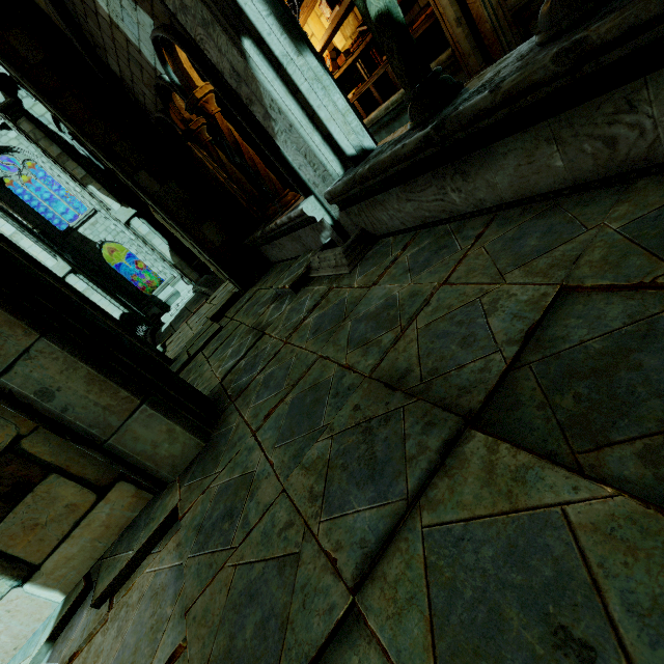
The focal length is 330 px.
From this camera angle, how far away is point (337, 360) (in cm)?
249

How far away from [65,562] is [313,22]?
9.25 meters

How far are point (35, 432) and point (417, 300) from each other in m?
3.10

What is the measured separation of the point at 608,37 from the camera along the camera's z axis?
1.28 metres

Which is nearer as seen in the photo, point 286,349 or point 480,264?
point 480,264

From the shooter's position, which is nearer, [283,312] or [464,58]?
[283,312]

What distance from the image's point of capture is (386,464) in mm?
1497

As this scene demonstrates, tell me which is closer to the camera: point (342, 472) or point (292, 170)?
point (342, 472)

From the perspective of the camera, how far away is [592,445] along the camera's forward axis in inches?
42.2

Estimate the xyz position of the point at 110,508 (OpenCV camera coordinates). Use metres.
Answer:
(-1.94, 1.55, 2.90)

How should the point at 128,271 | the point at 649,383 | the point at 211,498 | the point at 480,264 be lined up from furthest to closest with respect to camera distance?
the point at 128,271 > the point at 211,498 > the point at 480,264 > the point at 649,383

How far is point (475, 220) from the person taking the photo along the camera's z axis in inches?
101

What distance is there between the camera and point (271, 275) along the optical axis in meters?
6.53

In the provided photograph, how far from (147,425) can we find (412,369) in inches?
91.2

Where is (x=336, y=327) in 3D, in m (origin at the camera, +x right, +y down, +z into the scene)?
(0.04, -0.04, 2.96)

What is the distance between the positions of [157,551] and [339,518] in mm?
1927

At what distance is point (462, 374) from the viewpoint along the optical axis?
5.24ft

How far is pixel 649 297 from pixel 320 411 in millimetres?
1727

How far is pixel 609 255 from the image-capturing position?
4.89 feet

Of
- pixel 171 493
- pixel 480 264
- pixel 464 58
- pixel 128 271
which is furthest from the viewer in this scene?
pixel 128 271

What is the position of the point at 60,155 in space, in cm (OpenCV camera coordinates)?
(-1329, -867, 1627)

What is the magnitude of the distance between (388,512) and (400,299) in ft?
4.93

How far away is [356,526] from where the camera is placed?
1380 mm
